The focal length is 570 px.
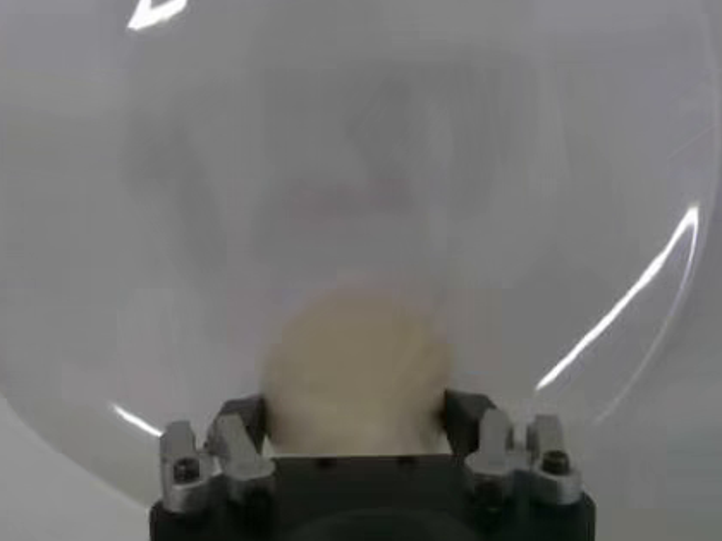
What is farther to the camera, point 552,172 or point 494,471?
point 552,172

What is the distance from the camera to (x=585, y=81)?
24.3 cm

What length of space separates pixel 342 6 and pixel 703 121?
15.7cm

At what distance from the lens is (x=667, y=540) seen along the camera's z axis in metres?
0.264

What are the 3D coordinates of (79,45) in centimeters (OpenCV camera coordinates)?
(-11.4, -9.1, 22.5)

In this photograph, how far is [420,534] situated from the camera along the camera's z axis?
0.127 m

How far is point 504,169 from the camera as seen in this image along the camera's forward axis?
9.69 inches

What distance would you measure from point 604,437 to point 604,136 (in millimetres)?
134

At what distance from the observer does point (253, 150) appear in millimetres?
238

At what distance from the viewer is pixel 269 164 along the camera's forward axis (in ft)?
0.785

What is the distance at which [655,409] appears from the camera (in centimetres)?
26.1

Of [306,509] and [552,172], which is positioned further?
[552,172]

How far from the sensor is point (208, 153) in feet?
0.774

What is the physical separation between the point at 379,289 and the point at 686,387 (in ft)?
0.492

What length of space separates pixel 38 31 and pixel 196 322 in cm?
13.1

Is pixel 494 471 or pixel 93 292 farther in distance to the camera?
pixel 93 292

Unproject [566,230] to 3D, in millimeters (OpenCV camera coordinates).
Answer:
(87, -17, 246)
